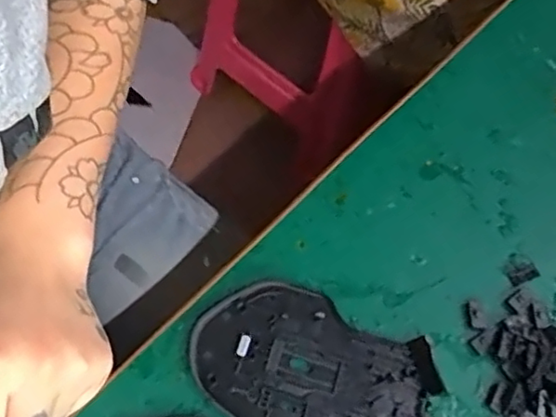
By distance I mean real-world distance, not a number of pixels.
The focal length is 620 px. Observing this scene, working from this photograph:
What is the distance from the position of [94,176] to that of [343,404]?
7.05 inches

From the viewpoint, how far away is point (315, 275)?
32.9 centimetres

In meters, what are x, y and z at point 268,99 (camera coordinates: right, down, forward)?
(-0.020, -0.194, 1.114)

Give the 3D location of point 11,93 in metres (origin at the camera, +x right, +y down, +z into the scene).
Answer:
(-0.103, -0.044, 0.232)

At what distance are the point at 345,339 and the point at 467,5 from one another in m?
0.538

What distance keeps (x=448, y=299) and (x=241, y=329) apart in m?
0.108

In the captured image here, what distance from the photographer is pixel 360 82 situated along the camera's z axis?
2.849 ft

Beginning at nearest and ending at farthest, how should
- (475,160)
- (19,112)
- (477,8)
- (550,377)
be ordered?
(19,112)
(550,377)
(475,160)
(477,8)

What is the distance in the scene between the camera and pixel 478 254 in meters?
0.345

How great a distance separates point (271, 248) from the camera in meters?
0.333

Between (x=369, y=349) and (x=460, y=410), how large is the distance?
0.162 ft

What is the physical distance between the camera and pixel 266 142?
3.748 ft

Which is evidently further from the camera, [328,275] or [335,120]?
[335,120]

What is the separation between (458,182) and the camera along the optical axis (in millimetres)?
364

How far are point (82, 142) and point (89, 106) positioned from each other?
0.93 inches

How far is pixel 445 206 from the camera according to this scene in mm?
357

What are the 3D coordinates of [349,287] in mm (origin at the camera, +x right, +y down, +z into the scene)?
(36, 41, 329)

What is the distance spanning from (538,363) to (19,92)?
0.266m

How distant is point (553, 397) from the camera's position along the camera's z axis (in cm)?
30.4

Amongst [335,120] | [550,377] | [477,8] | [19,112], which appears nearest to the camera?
[19,112]

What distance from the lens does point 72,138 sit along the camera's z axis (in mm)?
337

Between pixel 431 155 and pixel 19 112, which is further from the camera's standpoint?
pixel 431 155
